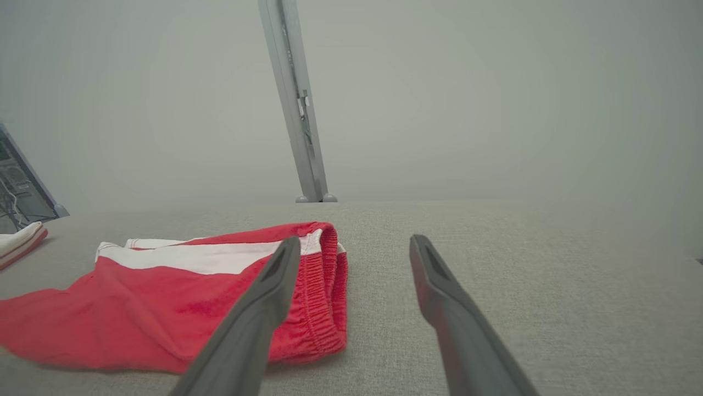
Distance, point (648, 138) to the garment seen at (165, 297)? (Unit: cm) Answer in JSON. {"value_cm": 83.7}
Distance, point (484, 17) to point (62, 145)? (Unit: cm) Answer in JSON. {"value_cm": 119.0}
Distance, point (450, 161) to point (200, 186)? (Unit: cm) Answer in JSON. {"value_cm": 69.8}
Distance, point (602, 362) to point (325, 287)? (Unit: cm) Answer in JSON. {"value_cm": 19.4}
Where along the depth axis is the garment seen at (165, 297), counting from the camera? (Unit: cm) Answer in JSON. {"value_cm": 23.2}
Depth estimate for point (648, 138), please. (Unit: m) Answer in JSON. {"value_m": 0.509}
